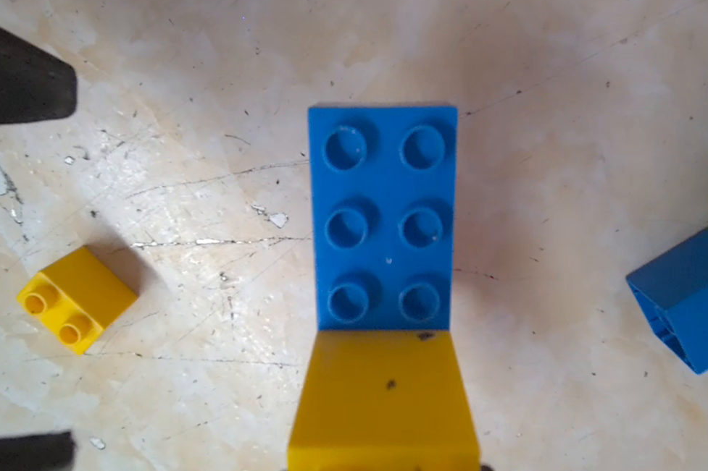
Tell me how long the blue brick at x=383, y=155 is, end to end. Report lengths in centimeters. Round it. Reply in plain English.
The object referred to as the blue brick at x=383, y=155 is roughly 5 centimeters long.
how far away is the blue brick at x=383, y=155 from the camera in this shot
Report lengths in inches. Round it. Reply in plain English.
The camera sees the blue brick at x=383, y=155 at a depth of 4 inches.
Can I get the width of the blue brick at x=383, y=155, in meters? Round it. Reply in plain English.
To fit around the blue brick at x=383, y=155, the fingers should spread 0.03 meters.
